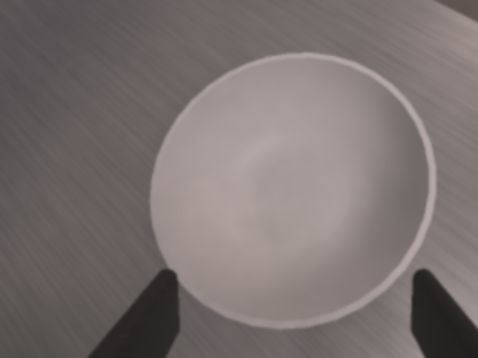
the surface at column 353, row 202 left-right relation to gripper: right
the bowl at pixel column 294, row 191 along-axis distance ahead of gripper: 5 inches
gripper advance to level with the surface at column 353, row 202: 4 inches
